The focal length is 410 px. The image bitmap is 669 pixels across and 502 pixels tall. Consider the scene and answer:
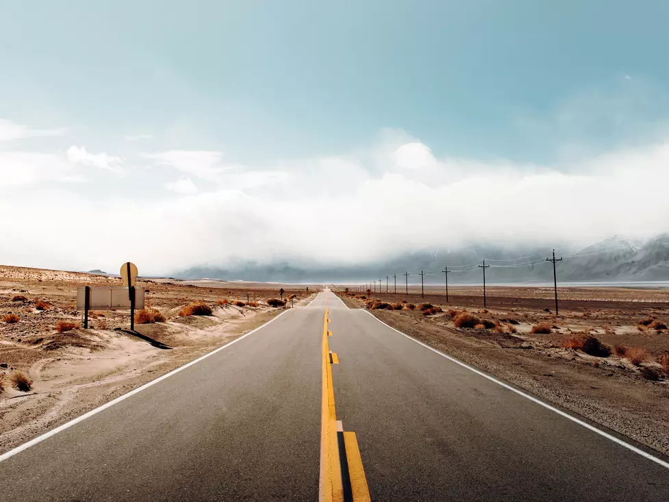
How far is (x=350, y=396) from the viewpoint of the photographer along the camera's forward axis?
26.8 feet

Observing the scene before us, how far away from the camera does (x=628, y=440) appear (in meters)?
6.18

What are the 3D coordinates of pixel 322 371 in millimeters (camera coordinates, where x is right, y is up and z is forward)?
(-333, -3177, 10718)

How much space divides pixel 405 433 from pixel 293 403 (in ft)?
7.97

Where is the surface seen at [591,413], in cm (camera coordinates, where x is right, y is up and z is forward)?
(468, -296, 758)

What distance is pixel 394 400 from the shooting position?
792 cm

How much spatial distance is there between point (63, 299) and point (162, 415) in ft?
126

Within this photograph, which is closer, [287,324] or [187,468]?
[187,468]

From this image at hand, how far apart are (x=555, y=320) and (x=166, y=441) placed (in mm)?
36141

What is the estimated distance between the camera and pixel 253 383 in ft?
30.3

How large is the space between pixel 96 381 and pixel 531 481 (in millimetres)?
9593

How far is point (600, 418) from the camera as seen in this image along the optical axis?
729 centimetres

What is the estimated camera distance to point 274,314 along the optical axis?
36.4m

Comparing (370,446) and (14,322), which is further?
(14,322)

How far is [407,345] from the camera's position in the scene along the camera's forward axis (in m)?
16.5

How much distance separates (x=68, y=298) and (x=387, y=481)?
147 feet

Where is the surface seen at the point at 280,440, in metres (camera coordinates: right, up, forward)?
(-0.76, -2.64, 5.66)

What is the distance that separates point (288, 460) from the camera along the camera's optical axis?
16.3ft

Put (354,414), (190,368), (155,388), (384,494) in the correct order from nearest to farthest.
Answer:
1. (384,494)
2. (354,414)
3. (155,388)
4. (190,368)

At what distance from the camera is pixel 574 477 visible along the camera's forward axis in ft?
15.7

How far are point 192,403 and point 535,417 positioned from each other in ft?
20.1

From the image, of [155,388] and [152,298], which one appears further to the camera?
[152,298]

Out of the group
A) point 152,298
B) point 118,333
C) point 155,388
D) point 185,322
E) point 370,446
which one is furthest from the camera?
point 152,298
